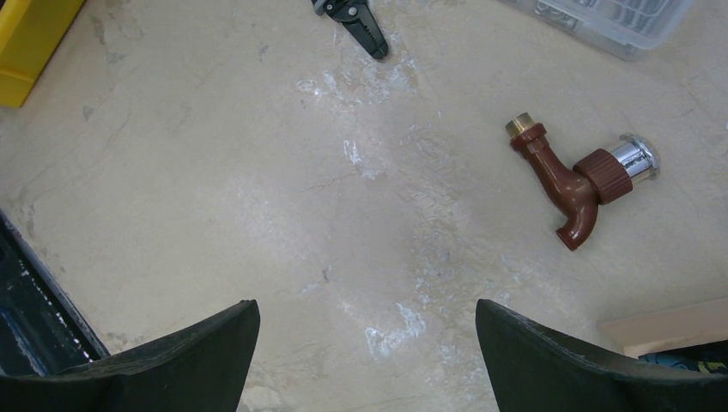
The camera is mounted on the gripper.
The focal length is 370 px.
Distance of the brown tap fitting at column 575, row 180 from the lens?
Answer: Approximately 0.271 metres.
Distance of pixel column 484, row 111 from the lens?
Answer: Approximately 0.310 metres.
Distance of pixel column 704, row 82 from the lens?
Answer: Approximately 0.269 metres.
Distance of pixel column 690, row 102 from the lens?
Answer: Approximately 0.271 metres.
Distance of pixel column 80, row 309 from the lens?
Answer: Approximately 0.429 metres.
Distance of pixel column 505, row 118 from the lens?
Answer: Approximately 0.306 metres.
